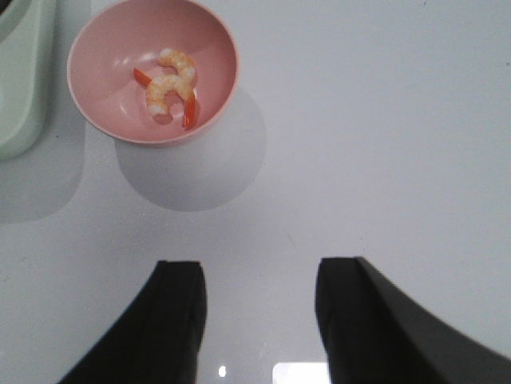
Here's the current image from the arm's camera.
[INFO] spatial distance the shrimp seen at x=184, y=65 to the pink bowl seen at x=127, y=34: 53 mm.
